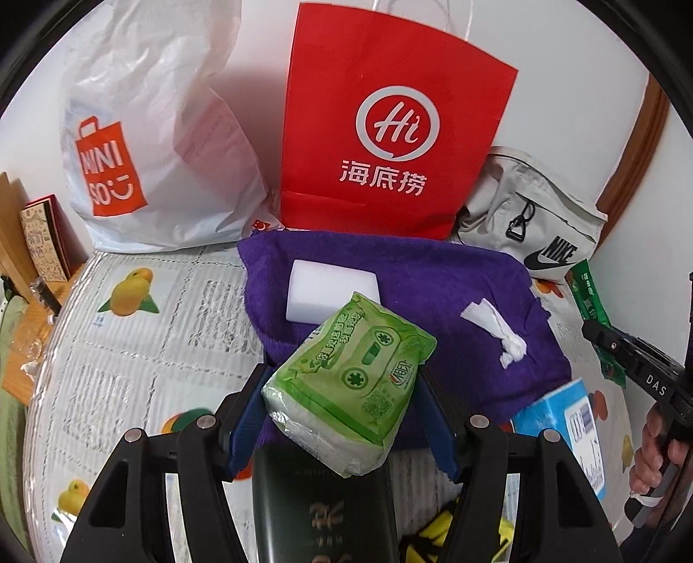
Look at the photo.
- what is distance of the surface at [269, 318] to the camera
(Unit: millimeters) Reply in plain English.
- Roughly 202 mm from the viewpoint.
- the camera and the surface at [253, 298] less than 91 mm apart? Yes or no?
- no
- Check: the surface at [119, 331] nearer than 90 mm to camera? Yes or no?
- no
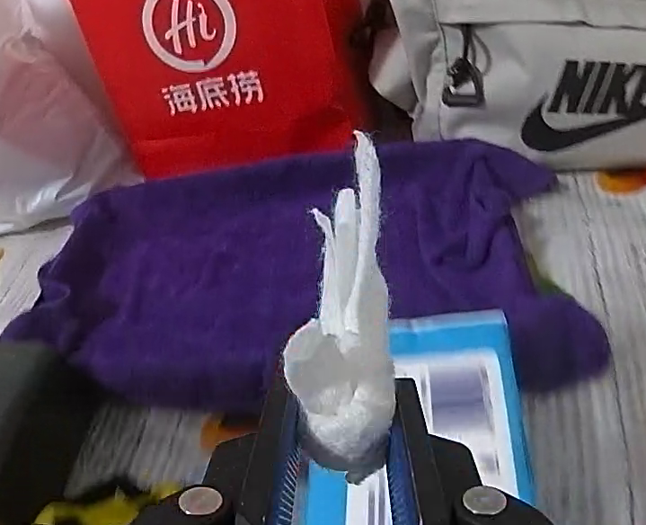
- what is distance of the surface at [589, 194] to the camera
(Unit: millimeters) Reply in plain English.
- Roughly 392 mm from the viewpoint.
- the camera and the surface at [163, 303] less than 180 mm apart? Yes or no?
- no
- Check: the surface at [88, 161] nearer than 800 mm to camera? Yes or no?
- yes
